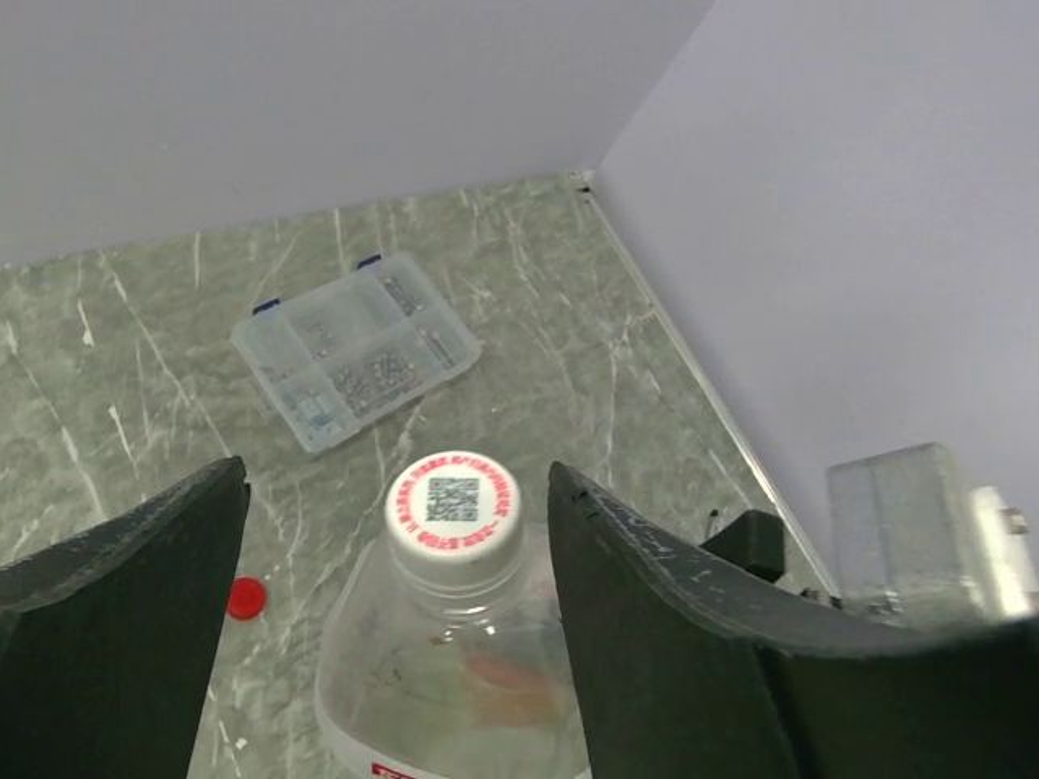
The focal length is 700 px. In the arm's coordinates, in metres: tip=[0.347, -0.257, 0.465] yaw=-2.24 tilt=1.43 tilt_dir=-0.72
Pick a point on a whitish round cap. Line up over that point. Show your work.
Whitish round cap: at (453, 520)
Spot straight below the gripper: (391, 483)
Error right in the picture ≈ 0.013 m
Error up in the picture ≈ -0.009 m
Picture right, in the arm's axes = (cos(yaw), sin(yaw)) = (cos(-2.24), sin(-2.24)) = (-0.620, -0.784)
Picture up, in the arm's axes = (-sin(yaw), cos(yaw)) = (0.784, -0.620)
Move = error right × picture right + error up × picture up = 0.013 × (-0.620, -0.784) + (-0.009) × (0.784, -0.620) = (-0.015, -0.005) m
New position = tip + move = (0.347, -0.257) + (-0.015, -0.005) = (0.332, -0.262) m
Distance to move = √((-0.015)² + (-0.005)²) = 0.016 m
Lined up already (within 0.02 m)? 0.016 < 0.02, so yes
